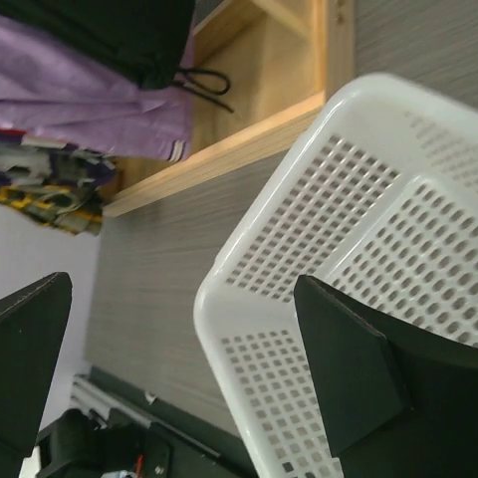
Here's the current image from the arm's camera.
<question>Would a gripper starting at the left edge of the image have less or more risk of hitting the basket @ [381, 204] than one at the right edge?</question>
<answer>less</answer>
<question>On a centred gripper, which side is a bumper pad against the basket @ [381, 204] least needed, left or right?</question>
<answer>left</answer>
